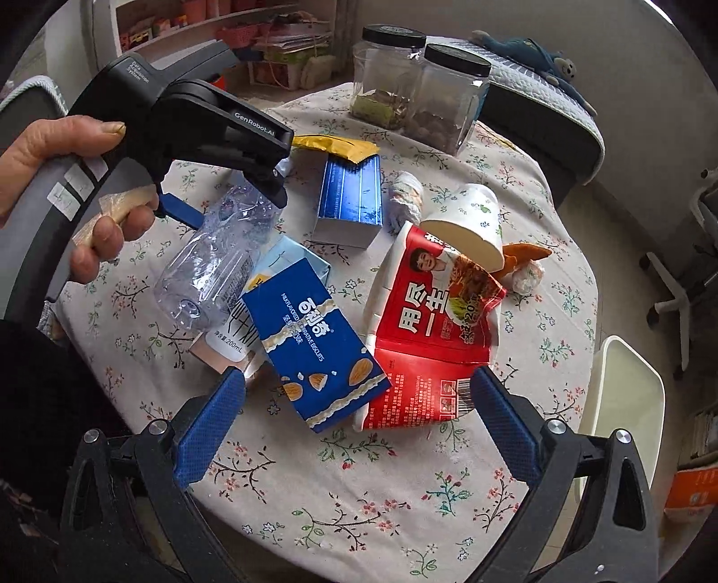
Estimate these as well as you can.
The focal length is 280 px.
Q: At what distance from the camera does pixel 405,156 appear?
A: 0.350 meters.
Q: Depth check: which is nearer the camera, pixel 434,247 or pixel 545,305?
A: Pixel 434,247.
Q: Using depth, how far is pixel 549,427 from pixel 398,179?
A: 0.272 meters.
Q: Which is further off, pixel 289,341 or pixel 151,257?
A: Pixel 151,257.
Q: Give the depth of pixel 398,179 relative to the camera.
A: 0.281 meters.
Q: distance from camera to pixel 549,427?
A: 0.064 meters.
